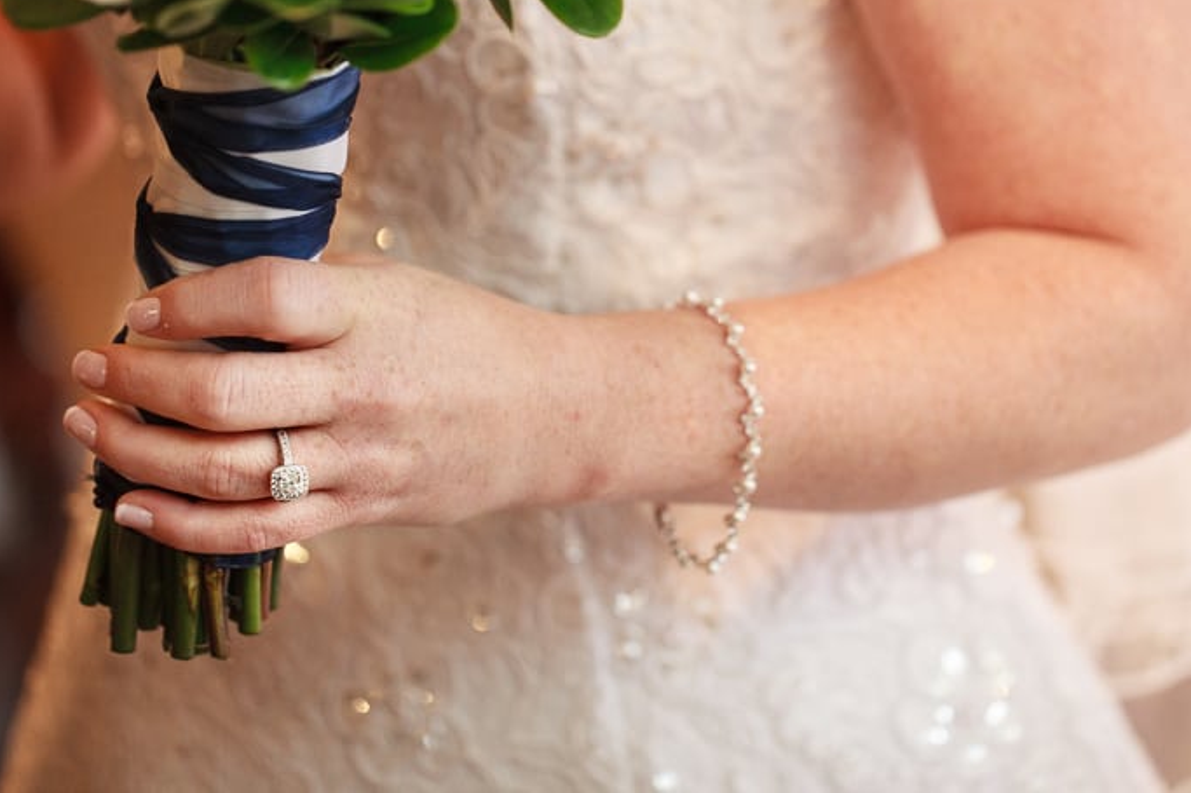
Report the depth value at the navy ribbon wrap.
I'd say 0.572 metres.
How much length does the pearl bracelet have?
Estimated 0.073 metres.
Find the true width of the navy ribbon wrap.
Roughly 0.041 metres.
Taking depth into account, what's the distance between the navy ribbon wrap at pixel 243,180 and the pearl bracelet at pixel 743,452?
Just about 0.160 metres.
